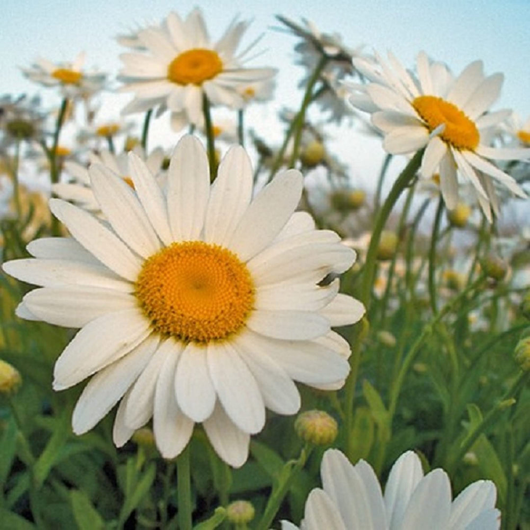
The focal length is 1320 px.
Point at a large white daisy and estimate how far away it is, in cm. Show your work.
Position in the image: (439, 121)
Edges: (357, 58), (525, 195)
Span in the image = sqrt((525 - 357)**2 + (195 - 58)**2) = 217 px
Physical span ~ 5.7 cm
Depth = focal length * physical span / span in the image = 1320 * 5.7 / 217 = 34.7 cm
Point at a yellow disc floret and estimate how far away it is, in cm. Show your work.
Position in the image: (196, 292)
Edges: (136, 281), (252, 302)
Span in the image = sqrt((252 - 136)**2 + (302 - 281)**2) = 118 px
Physical span ~ 2.5 cm
Depth = focal length * physical span / span in the image = 1320 * 2.5 / 118 = 28.0 cm
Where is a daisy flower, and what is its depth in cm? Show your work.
Position in the image: (192, 300)
Edges: (4, 268), (356, 321)
Span in the image = sqrt((356 - 4)**2 + (321 - 268)**2) = 356 px
Physical span ~ 7.5 cm
Depth = focal length * physical span / span in the image = 1320 * 7.5 / 356 = 27.8 cm
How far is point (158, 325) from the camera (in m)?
0.276
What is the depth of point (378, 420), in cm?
34.6
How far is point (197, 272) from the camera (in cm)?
28.2
